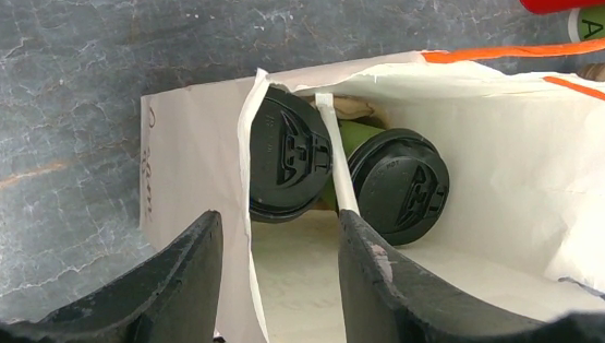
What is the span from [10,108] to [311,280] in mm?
257

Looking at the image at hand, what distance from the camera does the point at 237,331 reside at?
178 millimetres

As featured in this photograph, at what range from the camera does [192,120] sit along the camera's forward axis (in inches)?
9.50

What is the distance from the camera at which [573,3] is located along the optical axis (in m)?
0.538

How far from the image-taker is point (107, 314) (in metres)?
0.073

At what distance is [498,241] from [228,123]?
0.216 meters

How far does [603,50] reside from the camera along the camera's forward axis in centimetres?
65.5

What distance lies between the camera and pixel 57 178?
14.28 inches

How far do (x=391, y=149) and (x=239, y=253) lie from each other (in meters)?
0.186

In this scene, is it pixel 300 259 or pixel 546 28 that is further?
pixel 546 28

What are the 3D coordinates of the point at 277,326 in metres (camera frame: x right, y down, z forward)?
(-0.012, 0.070, 0.214)

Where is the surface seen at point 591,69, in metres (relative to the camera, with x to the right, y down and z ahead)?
(0.337, -0.119, 0.558)

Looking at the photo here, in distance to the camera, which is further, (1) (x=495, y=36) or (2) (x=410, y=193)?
(1) (x=495, y=36)

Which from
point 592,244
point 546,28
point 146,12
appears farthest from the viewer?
point 546,28

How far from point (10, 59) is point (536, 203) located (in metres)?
0.378

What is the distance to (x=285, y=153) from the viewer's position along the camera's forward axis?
0.296 metres

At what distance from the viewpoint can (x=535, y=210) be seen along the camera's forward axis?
0.976ft

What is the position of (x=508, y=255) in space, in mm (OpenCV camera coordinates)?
(134, 54, 313)

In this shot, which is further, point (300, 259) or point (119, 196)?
point (119, 196)

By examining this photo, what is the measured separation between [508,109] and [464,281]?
0.112 m

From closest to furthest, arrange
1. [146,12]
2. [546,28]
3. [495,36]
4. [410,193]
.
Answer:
1. [410,193]
2. [146,12]
3. [495,36]
4. [546,28]

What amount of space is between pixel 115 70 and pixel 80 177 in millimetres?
90

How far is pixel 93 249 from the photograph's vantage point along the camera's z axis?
0.382 meters
